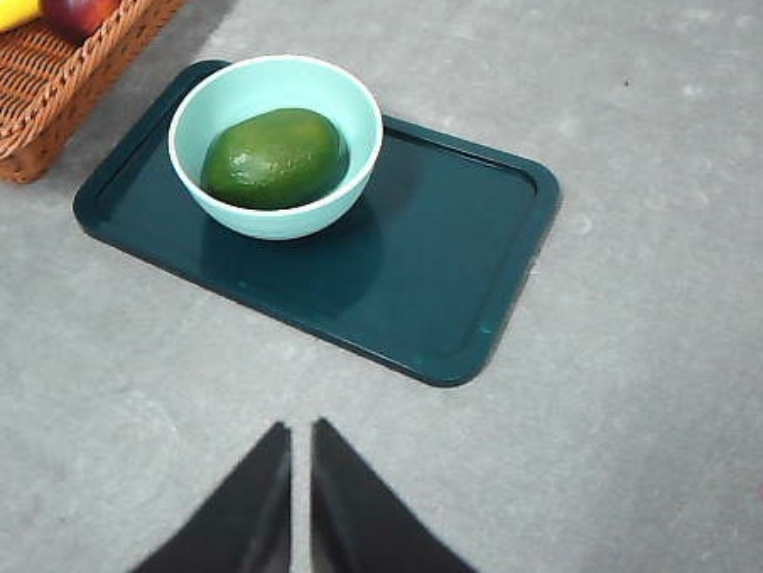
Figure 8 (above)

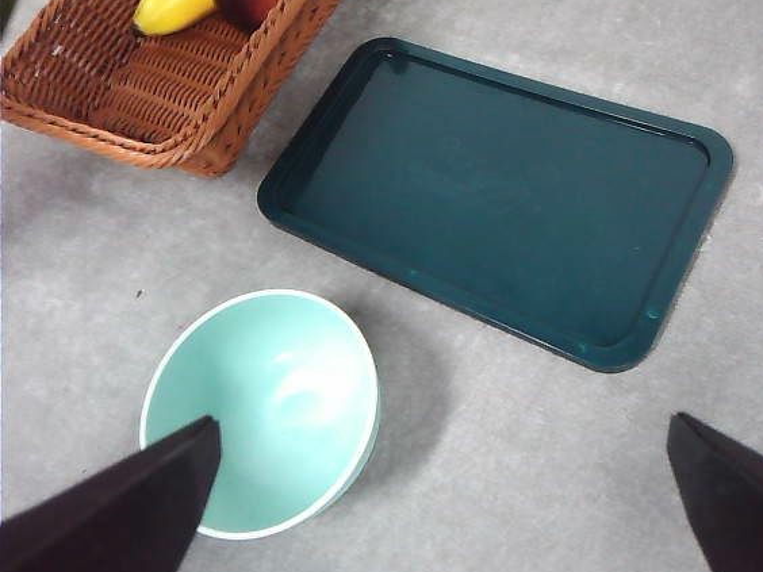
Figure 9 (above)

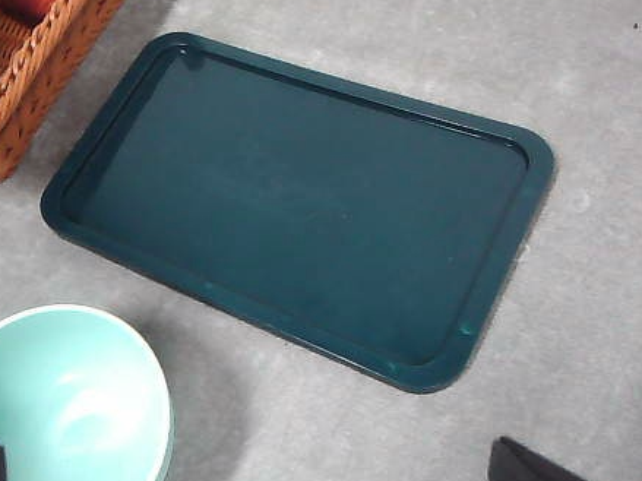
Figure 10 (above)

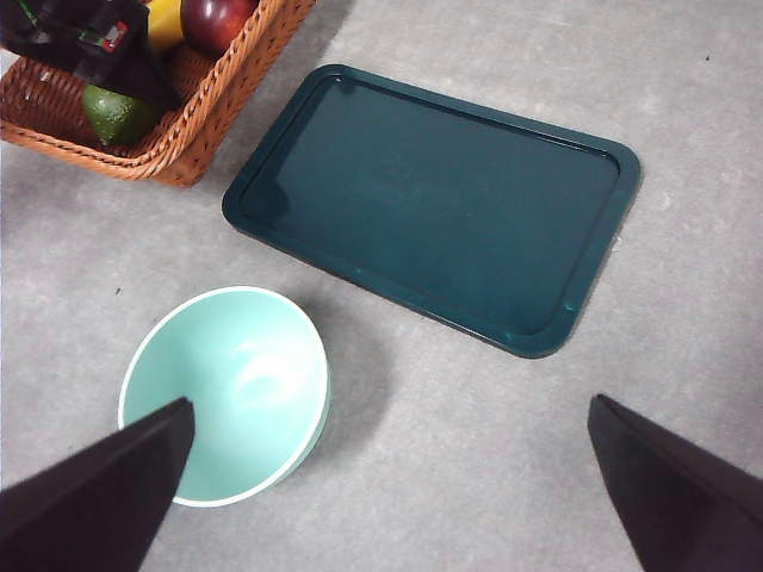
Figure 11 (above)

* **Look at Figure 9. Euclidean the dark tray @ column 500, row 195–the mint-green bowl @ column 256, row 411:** 7.6 inches.
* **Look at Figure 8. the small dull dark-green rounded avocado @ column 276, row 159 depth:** 16.6 inches.
